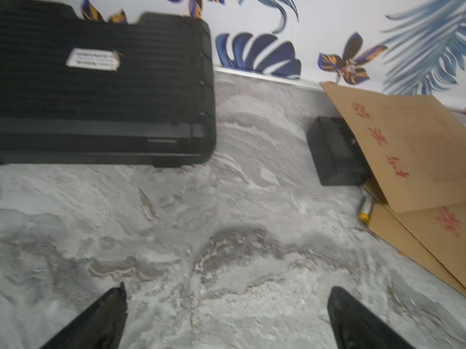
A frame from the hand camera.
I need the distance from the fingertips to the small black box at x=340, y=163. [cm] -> 29.1
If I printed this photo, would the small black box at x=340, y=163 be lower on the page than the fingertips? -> no
